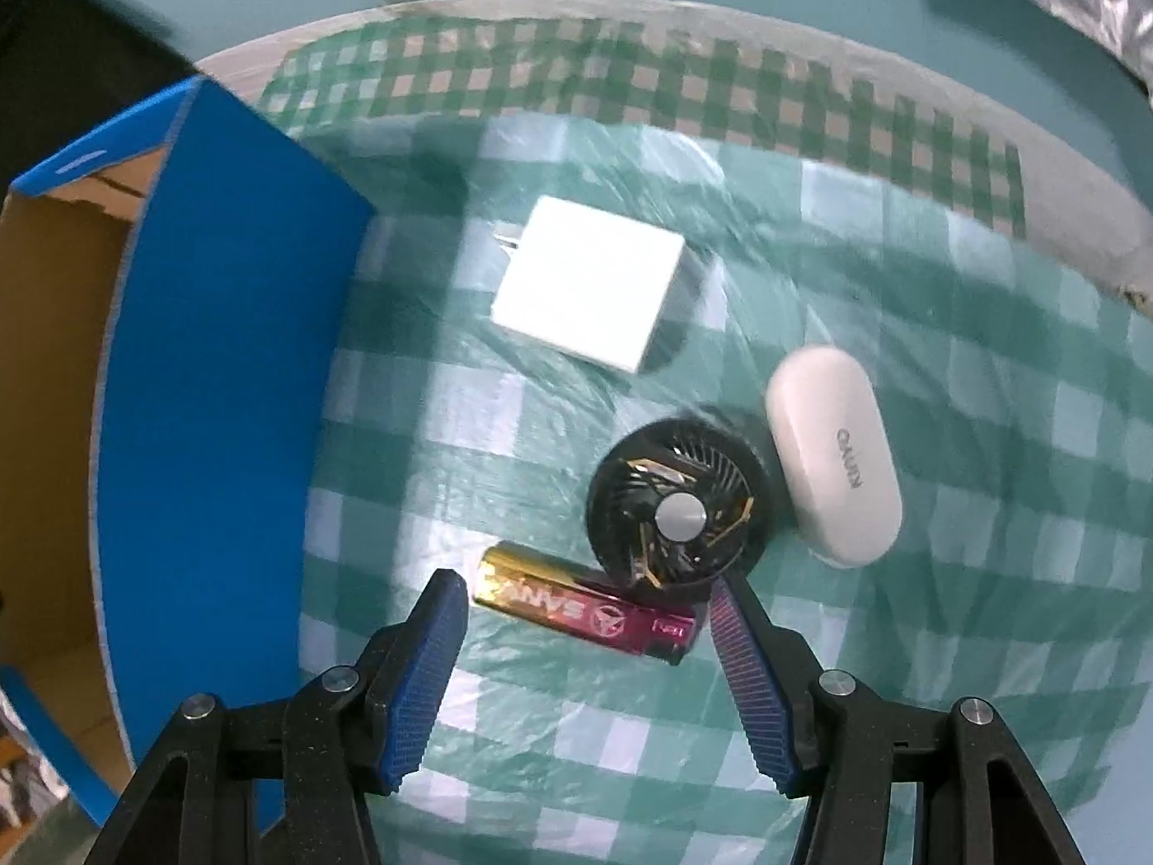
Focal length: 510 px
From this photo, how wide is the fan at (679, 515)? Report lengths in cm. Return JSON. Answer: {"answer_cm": 5.6}
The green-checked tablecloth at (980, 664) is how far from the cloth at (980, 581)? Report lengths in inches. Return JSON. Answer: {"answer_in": 1.6}
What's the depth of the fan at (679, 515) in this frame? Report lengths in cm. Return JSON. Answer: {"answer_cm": 15.0}
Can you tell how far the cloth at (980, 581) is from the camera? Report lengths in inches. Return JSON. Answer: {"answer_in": 6.3}
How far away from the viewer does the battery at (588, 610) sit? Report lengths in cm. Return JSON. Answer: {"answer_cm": 17.1}
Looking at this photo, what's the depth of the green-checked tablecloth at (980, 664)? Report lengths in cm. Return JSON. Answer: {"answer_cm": 16.1}
